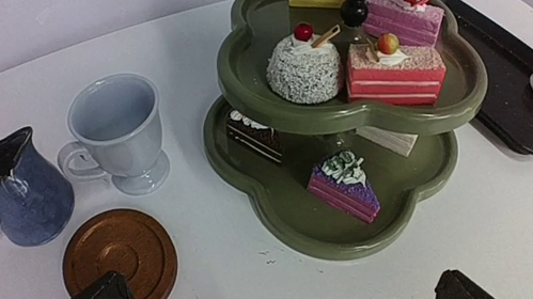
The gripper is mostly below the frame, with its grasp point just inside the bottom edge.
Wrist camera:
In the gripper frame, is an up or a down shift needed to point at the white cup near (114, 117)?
down

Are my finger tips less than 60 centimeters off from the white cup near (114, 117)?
Yes.

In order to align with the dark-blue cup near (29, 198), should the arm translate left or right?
left

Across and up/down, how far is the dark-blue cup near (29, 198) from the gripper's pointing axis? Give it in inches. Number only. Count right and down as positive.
[-9.2, 3.9]

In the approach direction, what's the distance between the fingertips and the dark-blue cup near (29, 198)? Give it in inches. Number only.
5.7

